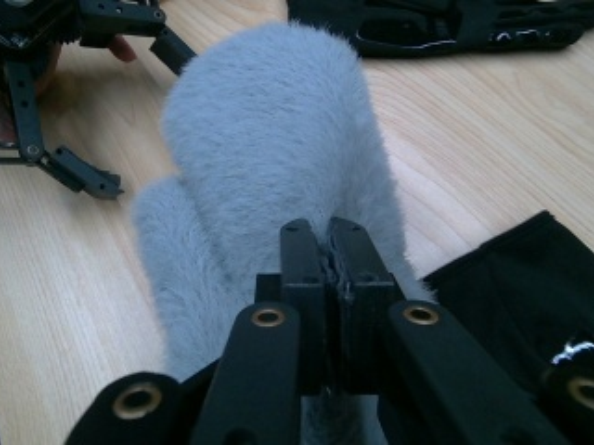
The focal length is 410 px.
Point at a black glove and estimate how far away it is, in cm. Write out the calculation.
Location: (394, 28)
Endpoints: (327, 28), (587, 28)
Span in pixels = 587 - 327 = 260 px
True span ≈ 17.1 cm
Distance from the camera = focal length · true span / span in pixels = 410 · 17.1 / 260 = 27.0 cm
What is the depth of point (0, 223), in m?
0.23
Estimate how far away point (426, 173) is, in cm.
23.4
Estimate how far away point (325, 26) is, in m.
0.27
